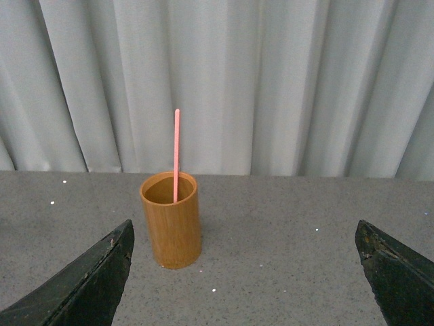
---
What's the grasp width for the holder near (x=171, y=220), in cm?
7.2 cm
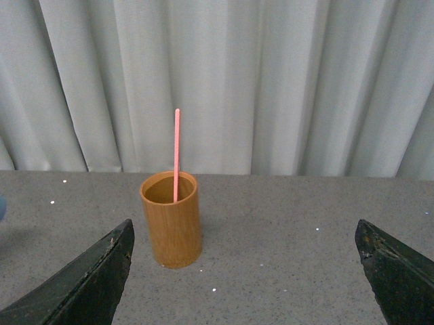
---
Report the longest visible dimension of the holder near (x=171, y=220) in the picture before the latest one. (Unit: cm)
15.1 cm
